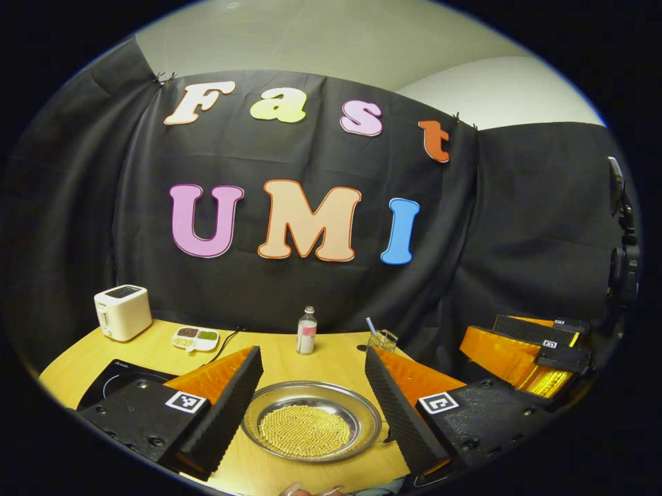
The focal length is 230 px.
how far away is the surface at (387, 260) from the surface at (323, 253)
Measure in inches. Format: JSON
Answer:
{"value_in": 10.0}
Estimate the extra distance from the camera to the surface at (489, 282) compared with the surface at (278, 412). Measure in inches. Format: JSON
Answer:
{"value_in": 16.9}
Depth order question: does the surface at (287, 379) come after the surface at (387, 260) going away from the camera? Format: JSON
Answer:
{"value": false}
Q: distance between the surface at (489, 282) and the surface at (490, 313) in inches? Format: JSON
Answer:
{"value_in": 6.0}
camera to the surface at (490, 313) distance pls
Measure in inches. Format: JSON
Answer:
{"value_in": 28.3}
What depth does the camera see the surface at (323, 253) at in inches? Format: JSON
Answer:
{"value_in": 30.4}
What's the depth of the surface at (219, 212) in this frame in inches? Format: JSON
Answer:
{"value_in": 27.4}
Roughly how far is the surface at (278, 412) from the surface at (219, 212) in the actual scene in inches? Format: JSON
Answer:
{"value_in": 28.0}
